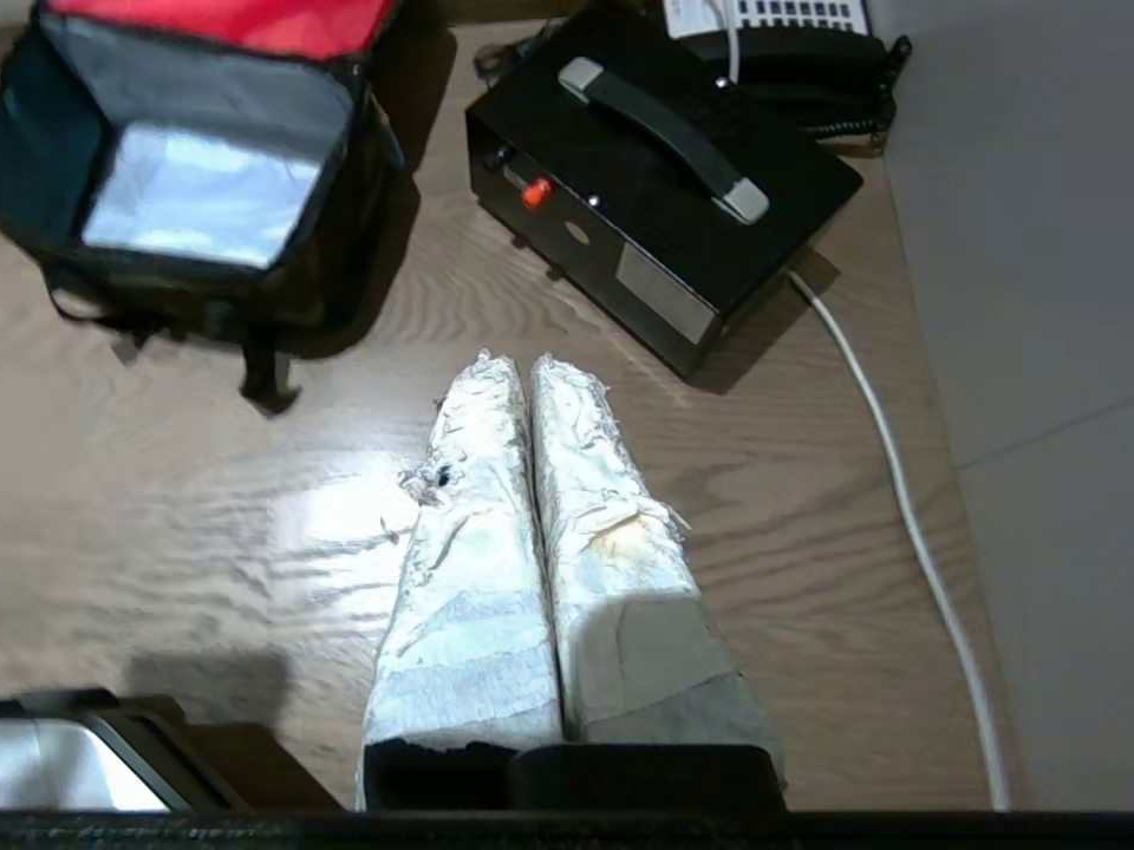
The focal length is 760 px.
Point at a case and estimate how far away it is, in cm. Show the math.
Location: (598, 176)
Edges: (518, 59), (774, 279)
Apparent span = sqrt((774 - 518)^2 + (279 - 59)^2) = 338 px
Actual span: about 28.5 cm
Distance = focal length * actual span / apparent span = 760 * 28.5 / 338 = 64.1 cm
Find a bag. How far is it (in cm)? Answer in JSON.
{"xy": [174, 288], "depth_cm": 61.9}
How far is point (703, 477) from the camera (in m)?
0.686
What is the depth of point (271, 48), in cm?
64.3
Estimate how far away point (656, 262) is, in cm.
58.8
